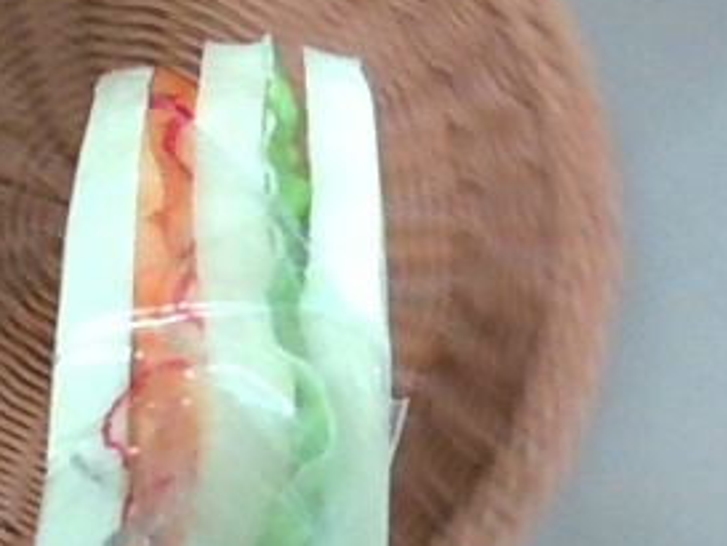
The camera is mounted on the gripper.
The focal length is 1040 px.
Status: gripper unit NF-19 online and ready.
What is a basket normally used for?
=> A basket is normally used for holding or carrying things.
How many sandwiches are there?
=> There is one sandwich.
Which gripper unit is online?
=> Gripper unit NF-19 is online.
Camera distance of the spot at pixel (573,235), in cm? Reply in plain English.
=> That's 28.0cm.
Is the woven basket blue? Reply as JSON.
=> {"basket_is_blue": false, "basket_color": "brown"}
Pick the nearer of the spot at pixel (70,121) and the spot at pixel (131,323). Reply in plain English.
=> The spot at pixel (131,323) sits closer.
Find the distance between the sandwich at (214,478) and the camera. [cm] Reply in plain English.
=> I'd say 11.3cm.
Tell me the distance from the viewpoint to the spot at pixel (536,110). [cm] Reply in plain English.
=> Around 27.9cm.
